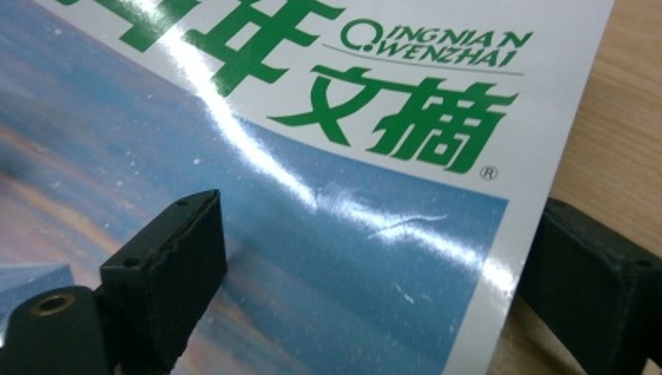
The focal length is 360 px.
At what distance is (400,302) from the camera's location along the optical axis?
0.079m

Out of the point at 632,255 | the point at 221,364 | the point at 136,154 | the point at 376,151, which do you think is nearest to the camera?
the point at 632,255

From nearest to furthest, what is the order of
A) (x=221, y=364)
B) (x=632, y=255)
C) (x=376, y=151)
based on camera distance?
(x=632, y=255) → (x=221, y=364) → (x=376, y=151)

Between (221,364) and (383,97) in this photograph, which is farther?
(383,97)

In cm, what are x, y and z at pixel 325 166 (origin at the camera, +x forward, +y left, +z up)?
(11.1, 0.2, 0.6)

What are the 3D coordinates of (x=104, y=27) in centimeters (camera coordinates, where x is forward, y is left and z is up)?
(15.6, 9.8, 6.9)

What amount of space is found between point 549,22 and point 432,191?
0.069 meters

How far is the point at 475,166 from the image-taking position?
0.101 meters

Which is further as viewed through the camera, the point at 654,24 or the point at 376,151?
the point at 654,24

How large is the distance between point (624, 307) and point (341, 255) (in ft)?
0.174

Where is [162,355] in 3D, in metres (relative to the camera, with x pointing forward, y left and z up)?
(0.066, 0.031, -0.031)

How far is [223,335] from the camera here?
86 millimetres

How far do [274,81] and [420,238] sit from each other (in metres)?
0.082

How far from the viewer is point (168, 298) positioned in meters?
0.067

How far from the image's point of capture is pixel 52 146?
13.9 cm

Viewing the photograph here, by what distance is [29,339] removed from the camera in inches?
2.08

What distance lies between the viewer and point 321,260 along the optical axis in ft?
0.284

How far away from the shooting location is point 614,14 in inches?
5.36

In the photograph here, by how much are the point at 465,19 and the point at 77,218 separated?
0.499 feet

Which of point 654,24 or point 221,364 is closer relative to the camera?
point 221,364

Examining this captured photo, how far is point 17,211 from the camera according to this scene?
13.0cm

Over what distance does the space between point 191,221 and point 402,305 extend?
4.9 cm
